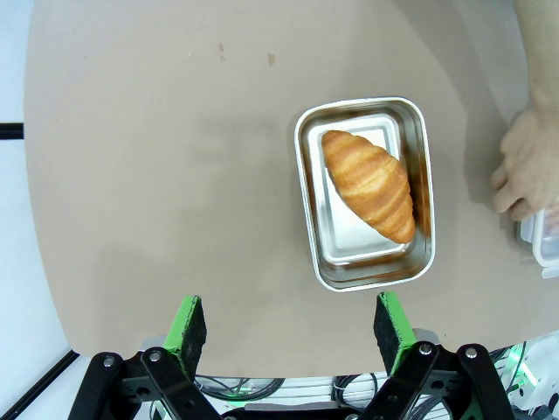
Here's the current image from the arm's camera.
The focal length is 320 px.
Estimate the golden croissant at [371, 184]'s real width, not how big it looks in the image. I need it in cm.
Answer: The golden croissant at [371, 184]: about 6.9 cm.
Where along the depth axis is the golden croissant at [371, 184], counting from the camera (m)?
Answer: The camera is 0.293 m from the golden croissant at [371, 184].
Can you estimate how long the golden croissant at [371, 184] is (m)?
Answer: I'd guess 0.121 m.
